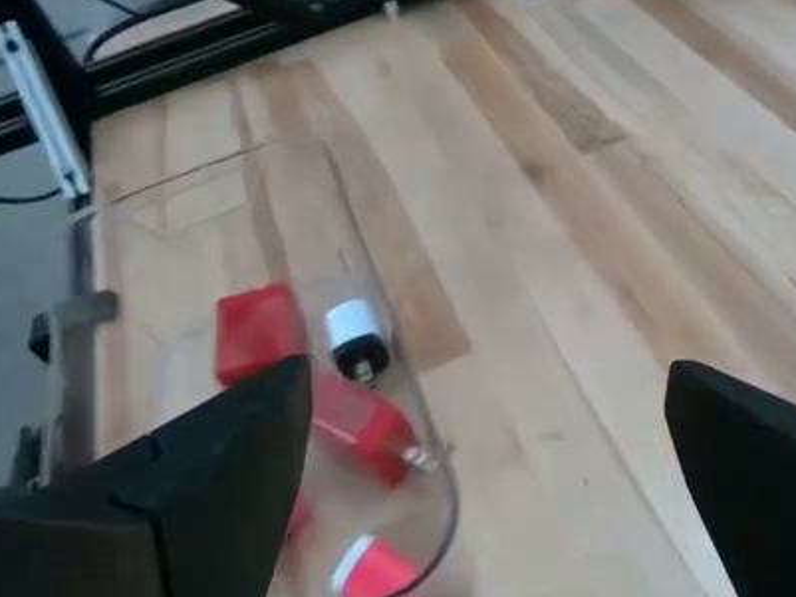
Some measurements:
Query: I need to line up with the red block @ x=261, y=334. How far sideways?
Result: 109 mm to the left.
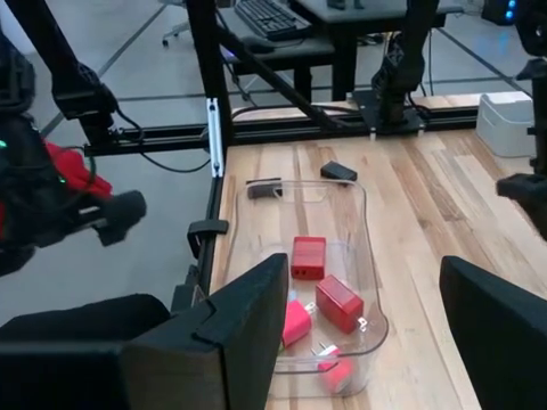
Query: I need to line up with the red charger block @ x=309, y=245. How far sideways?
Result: 40 mm to the left.
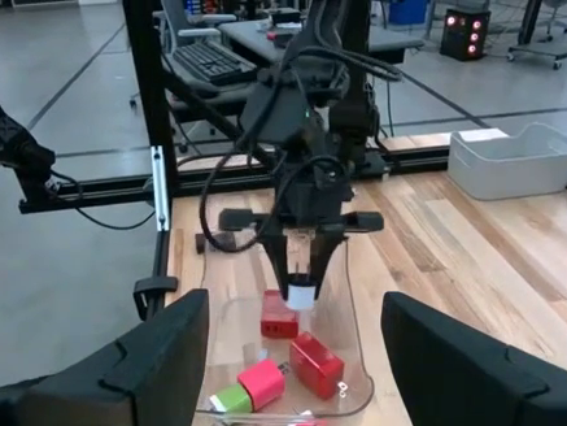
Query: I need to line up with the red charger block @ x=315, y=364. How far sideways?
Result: 49 mm to the right.
